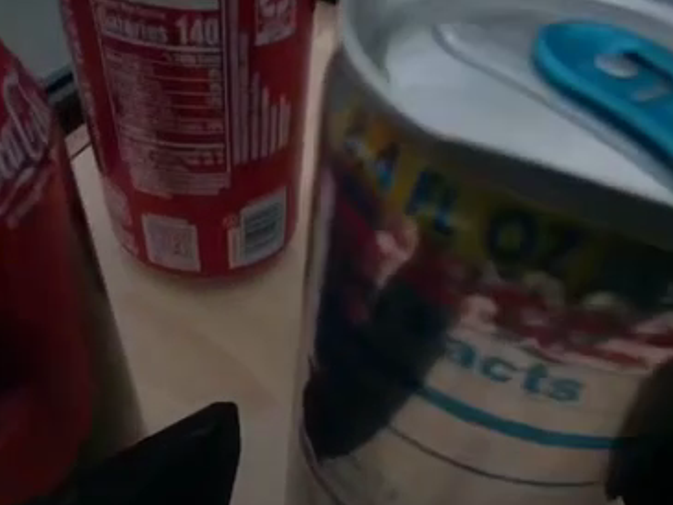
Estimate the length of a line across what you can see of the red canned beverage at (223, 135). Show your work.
Physical size ≈ 5.9 cm
Endpoints: (93, 135), (299, 135)
Size in pixels = 299 − 93 = 206 px
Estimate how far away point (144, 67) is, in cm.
14.6
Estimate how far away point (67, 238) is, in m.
0.09
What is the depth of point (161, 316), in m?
0.20
